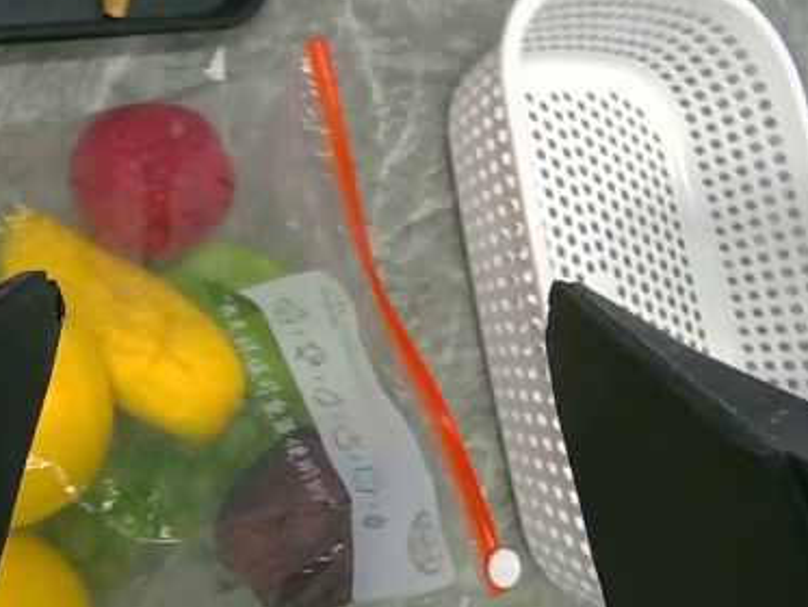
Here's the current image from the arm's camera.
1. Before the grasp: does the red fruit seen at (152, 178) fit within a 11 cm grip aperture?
Yes
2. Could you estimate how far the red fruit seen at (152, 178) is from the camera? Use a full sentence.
The depth of the red fruit seen at (152, 178) is 32.6 cm.
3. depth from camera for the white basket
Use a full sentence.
The camera sees the white basket at a depth of 55.2 cm.
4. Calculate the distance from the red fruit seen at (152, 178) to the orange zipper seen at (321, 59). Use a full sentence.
Measured point to point, the red fruit seen at (152, 178) and the orange zipper seen at (321, 59) are 15.7 cm apart.
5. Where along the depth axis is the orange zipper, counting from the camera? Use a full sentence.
From the lens, the orange zipper is about 45.4 cm away.
